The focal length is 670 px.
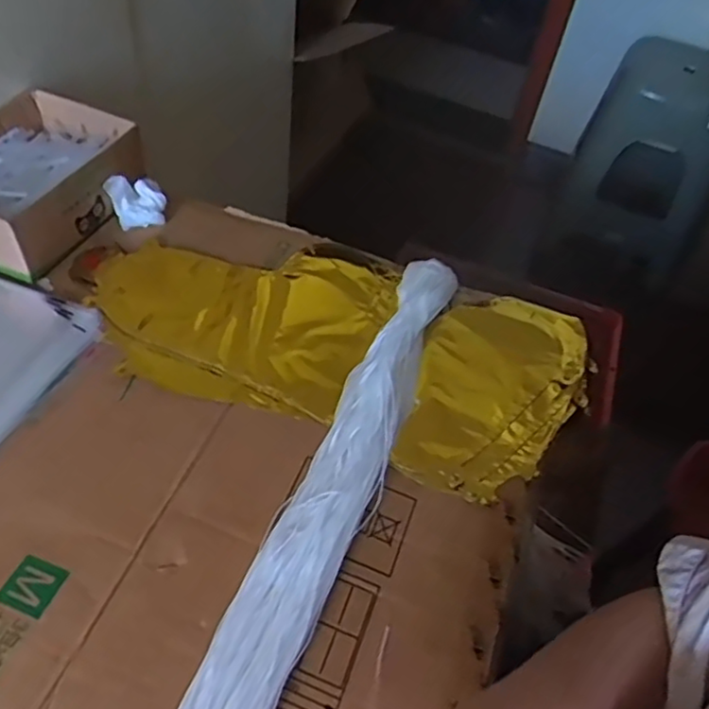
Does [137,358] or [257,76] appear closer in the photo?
[137,358]

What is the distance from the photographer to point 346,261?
2.246ft

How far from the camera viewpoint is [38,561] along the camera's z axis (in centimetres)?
44.8

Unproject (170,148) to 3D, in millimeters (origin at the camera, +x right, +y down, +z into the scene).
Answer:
(-258, -288, 944)

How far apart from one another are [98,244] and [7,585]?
342 mm

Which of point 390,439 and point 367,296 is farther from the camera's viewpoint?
point 367,296

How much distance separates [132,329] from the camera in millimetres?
587

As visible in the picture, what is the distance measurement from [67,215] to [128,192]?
0.071 meters

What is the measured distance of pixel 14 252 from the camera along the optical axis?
58.3cm

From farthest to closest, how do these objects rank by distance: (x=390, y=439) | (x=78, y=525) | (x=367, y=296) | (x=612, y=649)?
(x=367, y=296)
(x=390, y=439)
(x=78, y=525)
(x=612, y=649)

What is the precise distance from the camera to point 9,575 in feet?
1.449

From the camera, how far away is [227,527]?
0.482m

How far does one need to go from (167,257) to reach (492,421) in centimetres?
34.1

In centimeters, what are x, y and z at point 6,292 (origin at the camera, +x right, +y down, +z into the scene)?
(-31.3, -5.6, 60.5)

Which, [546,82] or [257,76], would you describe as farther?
[546,82]

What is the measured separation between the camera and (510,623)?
0.857m

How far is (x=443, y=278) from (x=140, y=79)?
1.686 ft

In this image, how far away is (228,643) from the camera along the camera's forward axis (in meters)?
0.415

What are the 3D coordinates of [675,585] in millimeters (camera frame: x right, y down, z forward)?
(192, 139, 403)

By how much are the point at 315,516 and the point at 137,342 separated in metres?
0.226

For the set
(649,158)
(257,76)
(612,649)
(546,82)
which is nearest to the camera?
(612,649)

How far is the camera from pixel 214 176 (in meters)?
0.943

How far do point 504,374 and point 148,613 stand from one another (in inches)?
13.97
